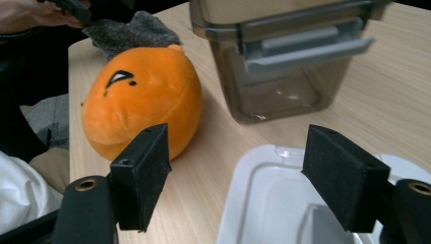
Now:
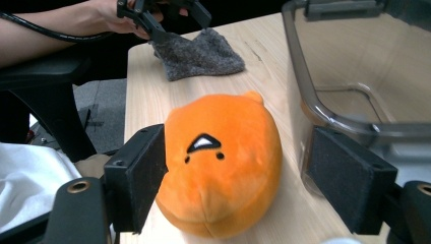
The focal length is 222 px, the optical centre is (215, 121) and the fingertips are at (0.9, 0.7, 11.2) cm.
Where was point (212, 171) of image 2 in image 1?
[126, 94]
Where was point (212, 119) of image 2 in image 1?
[127, 60]
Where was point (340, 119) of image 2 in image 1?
[216, 26]
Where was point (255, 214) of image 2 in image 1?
[175, 128]
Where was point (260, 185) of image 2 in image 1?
[174, 104]
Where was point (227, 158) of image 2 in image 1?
[139, 84]
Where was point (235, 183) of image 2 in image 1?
[148, 102]
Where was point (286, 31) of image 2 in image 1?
out of view
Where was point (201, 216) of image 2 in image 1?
[123, 134]
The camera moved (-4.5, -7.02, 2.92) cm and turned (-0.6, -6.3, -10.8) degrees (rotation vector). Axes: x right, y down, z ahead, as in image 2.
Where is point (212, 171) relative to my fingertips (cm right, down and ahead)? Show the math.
Same point in image 1: (126, 94)
Lens distortion: small
With the camera's turn undone = (126, 94) rotated by (0.6, 6.3, 10.8) degrees = (160, 79)
Disparity in y = 79 - 171 = -92 px
Pixels from centre = 79 - 121 = -42 px
Depth = (focal length × move down - pixels from centre × move ahead) / disparity = (222 × (-7.02) - (-42) × 2.92) / (-92) = (-1558.44 - (-122.64)) / (-92) = -1435.8 / (-92) = 15.6 cm
Right of the camera = (x - centre x) × depth / focal length = (212 - 215) × 15.6 / 222 = -0.2 cm
Down from the camera = (y - centre y) × depth / focal length = (171 - 121) × 15.6 / 222 = 3.5 cm
Offset = (right, down, depth) - fingertips = (-0.2, 3.5, 15.6) - (0.9, 0.7, 11.2) = (-1.1, 2.8, 4.4) cm
Is that point where the fingertips would close? no
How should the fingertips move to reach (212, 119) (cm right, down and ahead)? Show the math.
Same point in image 1: (127, 60)
Lens distortion: small
With the camera's turn undone = (127, 60) rotated by (0.6, 6.3, 10.8) degrees = (166, 47)
Disparity in y = 47 - 119 = -72 px
Pixels from centre = 47 - 121 = -74 px
Depth = (focal length × move down - pixels from centre × move ahead) / disparity = (222 × (-7.02) - (-74) × 2.92) / (-72) = (-1558.44 - (-216.08)) / (-72) = -1342.36 / (-72) = 18.6 cm
Right of the camera = (x - centre x) × depth / focal length = (212 - 215) × 18.6 / 222 = -0.3 cm
Down from the camera = (y - centre y) × depth / focal length = (119 - 121) × 18.6 / 222 = -0.2 cm
Offset = (right, down, depth) - fingertips = (-0.3, -0.2, 18.6) - (0.9, 0.7, 11.2) = (-1.2, -0.9, 7.4) cm
Is that point where the fingertips would close? no
